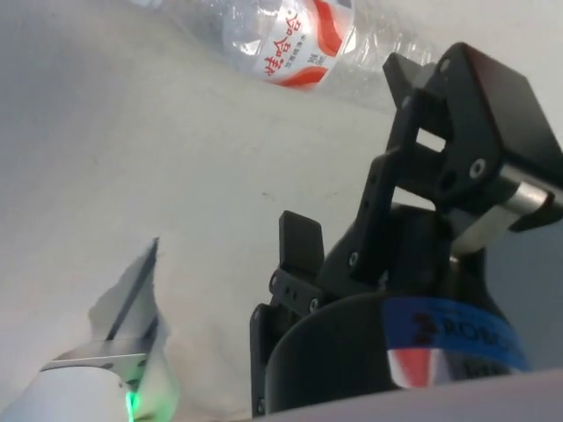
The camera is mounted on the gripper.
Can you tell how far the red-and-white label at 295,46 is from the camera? 29.8 centimeters
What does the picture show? A black robot gripper and part of a white device with a green light are over a pale surface, with a clear plastic bottle lying at the top.
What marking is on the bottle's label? Red characters and red shapes on white
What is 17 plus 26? 43
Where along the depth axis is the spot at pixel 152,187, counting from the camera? 42.3 centimeters
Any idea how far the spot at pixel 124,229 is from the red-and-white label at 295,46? 22.8 centimeters
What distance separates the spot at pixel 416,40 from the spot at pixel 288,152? 14.8 centimeters
